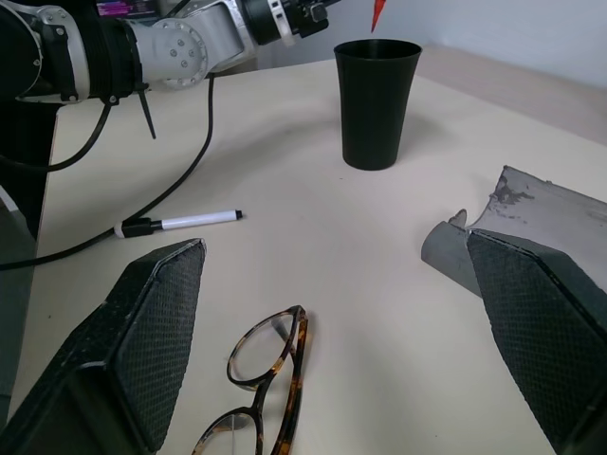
<question>If I'm looking through this camera, how far away is the surface at (288, 37), in meters?</question>
<answer>It's 0.340 metres away.</answer>
<question>Compute the depth of the surface at (212, 32) in camera coordinates. (in meters)</question>
<answer>The camera is 0.328 metres from the surface at (212, 32).</answer>
<question>Estimate depth: the surface at (157, 435). (in meters)</question>
<answer>It's about 0.068 metres away.</answer>
<question>is the surface at (499, 111) closer than 0.79 metres to the camera</question>
<answer>yes</answer>
